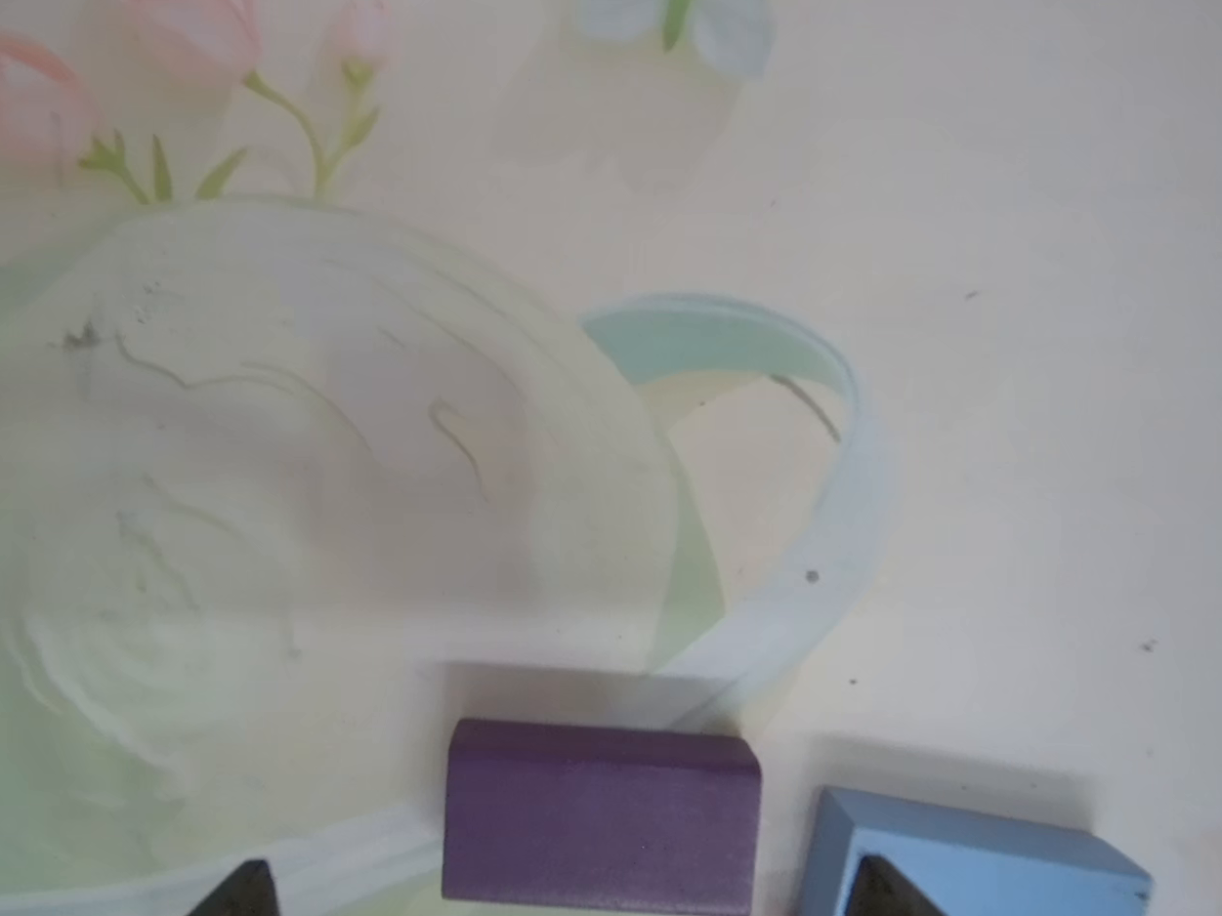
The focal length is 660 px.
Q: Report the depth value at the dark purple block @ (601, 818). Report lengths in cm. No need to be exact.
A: 13 centimeters
